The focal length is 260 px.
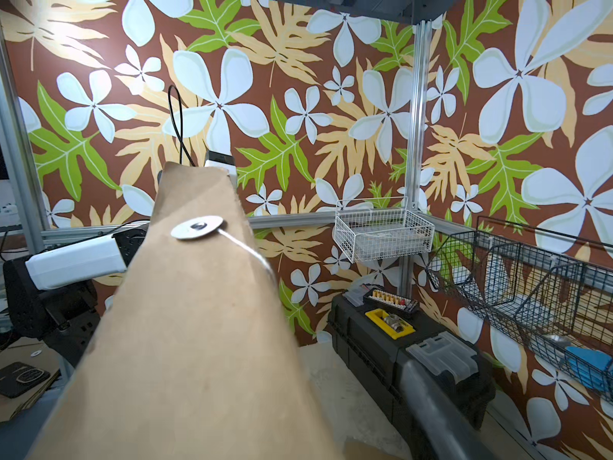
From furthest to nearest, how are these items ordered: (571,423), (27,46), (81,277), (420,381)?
(27,46)
(571,423)
(81,277)
(420,381)

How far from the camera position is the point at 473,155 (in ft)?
2.081

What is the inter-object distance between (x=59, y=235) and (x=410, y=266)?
3.322 feet

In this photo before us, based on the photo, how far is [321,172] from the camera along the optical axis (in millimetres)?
786

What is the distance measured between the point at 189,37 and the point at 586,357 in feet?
3.138

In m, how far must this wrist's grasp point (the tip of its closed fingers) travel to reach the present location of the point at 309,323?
0.851

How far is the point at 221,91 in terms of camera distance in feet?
2.193

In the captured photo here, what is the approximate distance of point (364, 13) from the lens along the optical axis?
0.712 meters

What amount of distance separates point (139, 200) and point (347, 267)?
2.097 feet

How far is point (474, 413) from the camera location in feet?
1.751

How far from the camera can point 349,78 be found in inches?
29.22

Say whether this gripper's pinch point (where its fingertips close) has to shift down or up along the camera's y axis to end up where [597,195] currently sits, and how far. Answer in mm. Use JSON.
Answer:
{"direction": "up", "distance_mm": 105}

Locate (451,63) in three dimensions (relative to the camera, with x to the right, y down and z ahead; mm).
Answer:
(393, -419, 673)

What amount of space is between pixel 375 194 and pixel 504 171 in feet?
1.196

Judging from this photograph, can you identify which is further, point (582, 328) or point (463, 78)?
point (463, 78)

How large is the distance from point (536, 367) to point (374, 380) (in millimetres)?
350

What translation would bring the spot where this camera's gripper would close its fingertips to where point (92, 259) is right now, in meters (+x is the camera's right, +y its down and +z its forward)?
(-0.318, -0.010, 0.300)

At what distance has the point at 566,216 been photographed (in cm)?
45.1

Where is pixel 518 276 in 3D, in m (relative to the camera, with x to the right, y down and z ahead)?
(0.471, 0.095, 0.545)

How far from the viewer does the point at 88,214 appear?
662 millimetres

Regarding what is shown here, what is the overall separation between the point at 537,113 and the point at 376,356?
58.2 centimetres

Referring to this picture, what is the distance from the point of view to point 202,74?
0.649 meters

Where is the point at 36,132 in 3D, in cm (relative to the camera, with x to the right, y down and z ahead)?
(-59.2, -20.1, 60.1)

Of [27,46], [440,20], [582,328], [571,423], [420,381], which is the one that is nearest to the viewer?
[420,381]

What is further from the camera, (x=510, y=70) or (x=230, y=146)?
(x=230, y=146)

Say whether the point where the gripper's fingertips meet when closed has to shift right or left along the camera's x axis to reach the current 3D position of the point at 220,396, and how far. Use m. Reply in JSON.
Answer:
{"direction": "left", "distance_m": 0.026}

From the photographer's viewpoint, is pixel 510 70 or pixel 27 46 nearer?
pixel 510 70
